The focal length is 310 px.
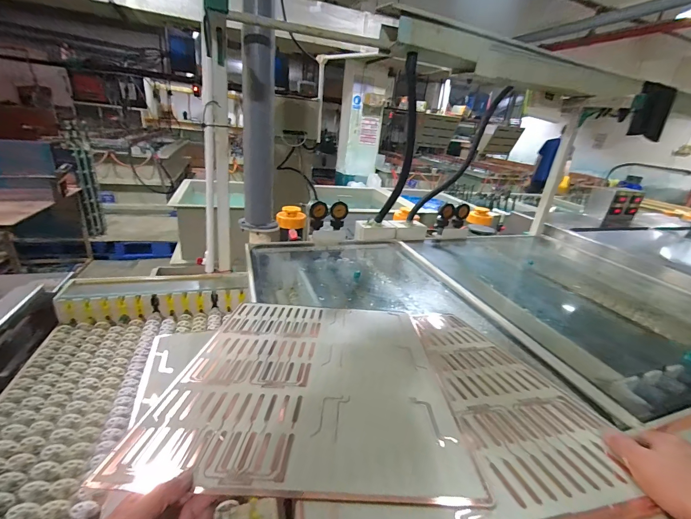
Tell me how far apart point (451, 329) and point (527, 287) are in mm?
631

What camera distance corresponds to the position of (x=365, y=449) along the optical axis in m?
0.378

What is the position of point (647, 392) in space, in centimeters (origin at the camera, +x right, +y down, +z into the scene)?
(68.4, 30.1, 69.7)

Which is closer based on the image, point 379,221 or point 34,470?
point 34,470

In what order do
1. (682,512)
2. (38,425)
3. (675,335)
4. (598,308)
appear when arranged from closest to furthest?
1. (682,512)
2. (38,425)
3. (598,308)
4. (675,335)

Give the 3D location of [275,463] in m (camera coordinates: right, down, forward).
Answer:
(-0.081, 0.236, 0.355)

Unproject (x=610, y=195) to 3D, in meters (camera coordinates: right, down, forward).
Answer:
(1.647, -0.399, 1.912)

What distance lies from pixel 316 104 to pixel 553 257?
173.8 centimetres

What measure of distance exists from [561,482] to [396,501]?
189 millimetres

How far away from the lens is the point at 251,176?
3.917ft

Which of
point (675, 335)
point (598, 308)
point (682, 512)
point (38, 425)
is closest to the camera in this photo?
point (682, 512)

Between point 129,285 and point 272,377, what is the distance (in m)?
0.827

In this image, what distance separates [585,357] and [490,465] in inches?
25.20

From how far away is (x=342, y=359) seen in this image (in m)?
0.566

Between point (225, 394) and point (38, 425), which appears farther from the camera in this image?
point (38, 425)

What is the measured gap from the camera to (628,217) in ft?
6.584

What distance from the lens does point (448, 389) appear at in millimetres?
495

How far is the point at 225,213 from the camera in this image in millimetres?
1146

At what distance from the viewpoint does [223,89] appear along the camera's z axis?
972mm

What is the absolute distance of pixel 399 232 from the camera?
1.366 metres

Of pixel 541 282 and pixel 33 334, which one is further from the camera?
pixel 541 282

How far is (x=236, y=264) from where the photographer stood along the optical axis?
1254 mm

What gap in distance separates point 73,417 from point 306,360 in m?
0.546
